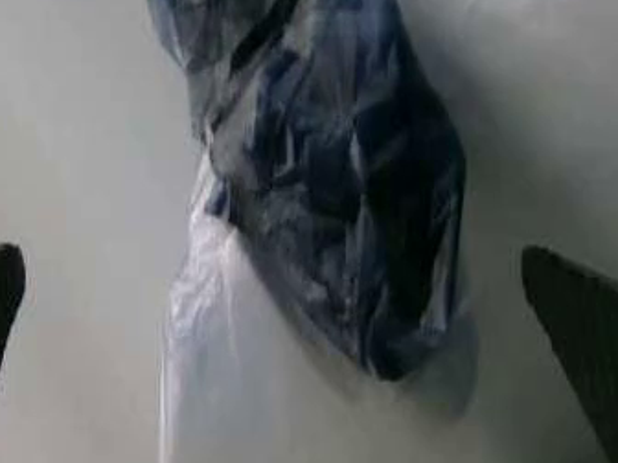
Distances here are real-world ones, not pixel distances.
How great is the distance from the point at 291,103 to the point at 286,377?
0.253 ft

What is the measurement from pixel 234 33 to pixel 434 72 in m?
0.049

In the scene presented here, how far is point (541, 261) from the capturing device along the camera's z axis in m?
0.126

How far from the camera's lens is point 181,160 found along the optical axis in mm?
239

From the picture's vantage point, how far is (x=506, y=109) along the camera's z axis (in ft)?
0.425

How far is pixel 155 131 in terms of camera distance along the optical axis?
0.792 feet

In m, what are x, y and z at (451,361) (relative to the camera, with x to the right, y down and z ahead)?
(0.034, 0.024, 0.153)

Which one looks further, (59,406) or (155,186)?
(59,406)

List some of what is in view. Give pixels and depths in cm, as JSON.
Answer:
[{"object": "bag", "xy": [333, 158], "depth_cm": 14.2}]

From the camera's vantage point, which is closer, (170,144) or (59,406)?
(170,144)

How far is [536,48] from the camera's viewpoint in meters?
0.124

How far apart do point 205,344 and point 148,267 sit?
0.086 meters

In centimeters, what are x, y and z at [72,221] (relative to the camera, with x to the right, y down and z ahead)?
(-12.7, -0.4, 30.5)

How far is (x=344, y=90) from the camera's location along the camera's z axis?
14.0cm

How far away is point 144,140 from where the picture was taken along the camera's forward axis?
0.810 ft

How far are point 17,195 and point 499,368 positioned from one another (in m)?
0.283

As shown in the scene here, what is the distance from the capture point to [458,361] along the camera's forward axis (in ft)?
0.500

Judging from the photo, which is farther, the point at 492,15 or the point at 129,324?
the point at 129,324
